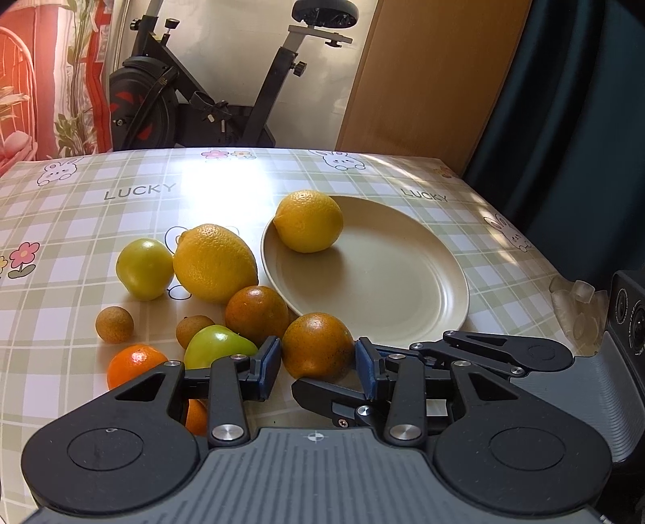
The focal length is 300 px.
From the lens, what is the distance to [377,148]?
65.1 centimetres

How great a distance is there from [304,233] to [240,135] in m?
0.902

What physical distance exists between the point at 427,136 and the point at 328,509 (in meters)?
0.710

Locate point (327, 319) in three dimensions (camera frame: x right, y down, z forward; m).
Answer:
(0.006, 0.023, 0.149)

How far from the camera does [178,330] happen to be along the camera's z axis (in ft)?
0.594

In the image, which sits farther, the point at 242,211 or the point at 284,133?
the point at 284,133

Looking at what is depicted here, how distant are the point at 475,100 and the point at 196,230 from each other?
0.642 meters

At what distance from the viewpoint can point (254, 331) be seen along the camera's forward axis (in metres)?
0.180

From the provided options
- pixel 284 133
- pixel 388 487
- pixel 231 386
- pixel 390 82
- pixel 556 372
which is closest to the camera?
pixel 388 487

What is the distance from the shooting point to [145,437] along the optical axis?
5.4cm

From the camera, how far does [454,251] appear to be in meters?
0.350

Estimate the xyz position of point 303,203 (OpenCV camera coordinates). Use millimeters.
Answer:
(-10, -57, 249)

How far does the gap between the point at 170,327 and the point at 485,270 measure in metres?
0.350

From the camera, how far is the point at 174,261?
198mm

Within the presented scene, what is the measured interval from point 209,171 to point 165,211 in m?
0.103

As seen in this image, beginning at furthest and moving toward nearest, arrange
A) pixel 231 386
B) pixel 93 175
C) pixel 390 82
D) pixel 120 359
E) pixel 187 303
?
1. pixel 390 82
2. pixel 93 175
3. pixel 187 303
4. pixel 120 359
5. pixel 231 386

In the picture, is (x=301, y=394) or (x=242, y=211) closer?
(x=301, y=394)

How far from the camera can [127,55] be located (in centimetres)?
90.8

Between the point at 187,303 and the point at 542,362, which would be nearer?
the point at 542,362

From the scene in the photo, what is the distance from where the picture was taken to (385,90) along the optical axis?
552 mm

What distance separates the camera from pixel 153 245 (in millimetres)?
196

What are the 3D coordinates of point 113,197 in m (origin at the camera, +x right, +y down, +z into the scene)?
(-0.238, -0.088, 0.290)

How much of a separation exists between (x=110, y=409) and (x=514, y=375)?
17.5cm
